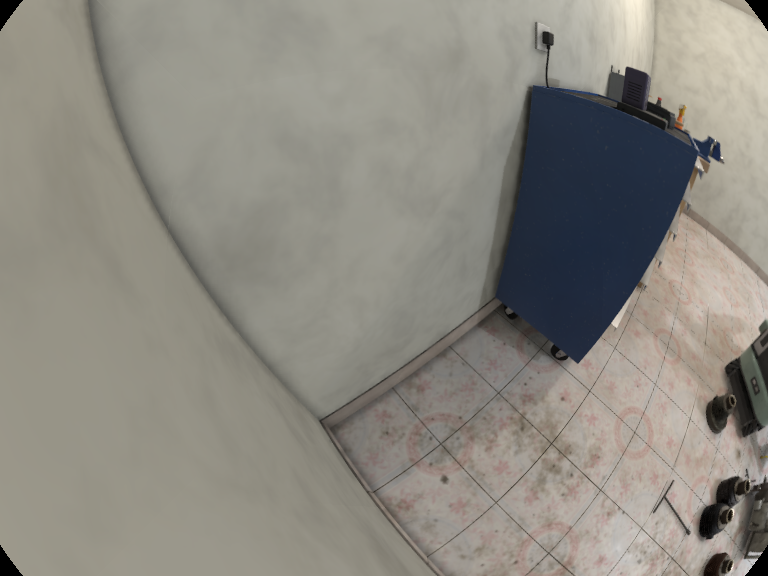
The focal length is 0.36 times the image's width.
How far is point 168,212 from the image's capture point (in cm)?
29.1

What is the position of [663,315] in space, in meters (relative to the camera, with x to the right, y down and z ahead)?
(1.636, 0.161, 1.037)

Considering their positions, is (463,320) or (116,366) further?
(463,320)

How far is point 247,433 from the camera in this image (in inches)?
9.23

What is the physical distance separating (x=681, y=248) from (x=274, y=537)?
296.5 centimetres

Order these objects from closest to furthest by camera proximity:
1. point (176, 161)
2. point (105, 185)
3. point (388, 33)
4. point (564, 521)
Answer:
point (105, 185) < point (176, 161) < point (388, 33) < point (564, 521)

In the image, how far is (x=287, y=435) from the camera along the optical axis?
37.7 cm

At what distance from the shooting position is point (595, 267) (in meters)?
0.654

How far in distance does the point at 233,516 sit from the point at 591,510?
1145 mm

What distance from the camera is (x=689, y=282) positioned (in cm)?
114.7

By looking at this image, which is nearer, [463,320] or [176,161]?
[176,161]

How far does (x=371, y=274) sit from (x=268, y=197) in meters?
0.296

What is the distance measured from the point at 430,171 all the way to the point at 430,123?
104mm

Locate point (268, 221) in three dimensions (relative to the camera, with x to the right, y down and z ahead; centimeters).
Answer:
(-18.0, -10.3, 40.0)

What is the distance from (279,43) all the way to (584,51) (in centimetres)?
110.3

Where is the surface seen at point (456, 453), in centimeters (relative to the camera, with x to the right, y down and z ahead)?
(25.3, 57.6, 83.0)

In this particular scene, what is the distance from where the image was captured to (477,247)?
82.9cm

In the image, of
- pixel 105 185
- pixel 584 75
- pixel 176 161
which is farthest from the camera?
pixel 584 75

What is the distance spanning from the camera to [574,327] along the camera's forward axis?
81.5 centimetres

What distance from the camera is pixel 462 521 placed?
2.153 ft

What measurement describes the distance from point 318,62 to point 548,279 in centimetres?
89.9

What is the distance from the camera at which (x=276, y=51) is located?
0.822 ft

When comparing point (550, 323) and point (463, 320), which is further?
point (463, 320)
